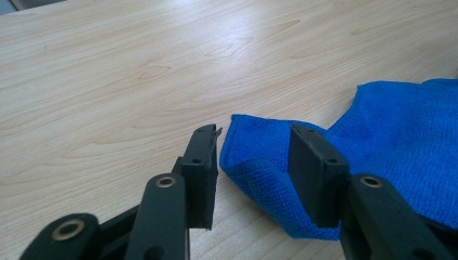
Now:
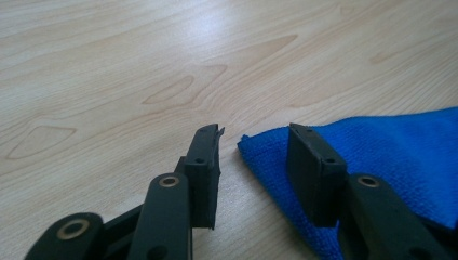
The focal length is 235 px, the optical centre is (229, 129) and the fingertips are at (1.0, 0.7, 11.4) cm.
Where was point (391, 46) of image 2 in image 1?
[369, 24]
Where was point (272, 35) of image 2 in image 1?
[282, 20]
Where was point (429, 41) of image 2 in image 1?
[401, 20]
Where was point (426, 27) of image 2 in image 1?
[400, 12]
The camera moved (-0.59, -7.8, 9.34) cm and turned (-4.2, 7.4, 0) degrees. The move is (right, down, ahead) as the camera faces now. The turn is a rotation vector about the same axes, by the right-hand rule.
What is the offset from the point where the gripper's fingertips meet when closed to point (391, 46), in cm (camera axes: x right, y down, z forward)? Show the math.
Same point in image 1: (369, 24)
Lens distortion: small
Corrected for the turn = (369, 24) rotated by (4.2, -7.4, 0) degrees = (335, 10)
Disparity in x = 335 - 391 = -56 px
Pixels from centre = 335 - 229 = 106 px
Depth = (focal length * move right - pixels from centre * move ahead) / disparity = (235 * (-0.59) - 106 * 9.34) / (-56) = (-138.65 - 990.04) / (-56) = -1128.69 / (-56) = 20.2 cm
Right of the camera: about 14.1 cm
Down from the camera: about -7.3 cm
From the fingertips = (right, down, depth) - fingertips = (14.1, -7.3, 20.2) - (1.0, 0.7, 11.4) = (13.1, -8.0, 8.8) cm
Would closing now pinch that exact spot? no
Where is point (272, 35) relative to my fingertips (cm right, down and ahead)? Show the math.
Same point in image 1: (282, 20)
Lens distortion: small
Corrected for the turn = (282, 20) rotated by (4.2, -7.4, 0) degrees = (252, 1)
Disparity in y = 1 - 35 = -34 px
Pixels from centre = 1 - 129 = -128 px
Depth = (focal length * move down - pixels from centre * move ahead) / disparity = (235 * (-7.8) - (-128) * 9.34) / (-34) = (-1833 - (-1195.52)) / (-34) = -637.48 / (-34) = 18.7 cm
Right of the camera = (x - centre x) * depth / focal length = (272 - 229) * 18.7 / 235 = 3.4 cm
Down from the camera = (y - centre y) * depth / focal length = (35 - 129) * 18.7 / 235 = -7.5 cm
From the fingertips = (right, down, depth) - fingertips = (3.4, -7.5, 18.7) - (1.0, 0.7, 11.4) = (2.4, -8.2, 7.3) cm
Would closing now pinch that exact spot? no
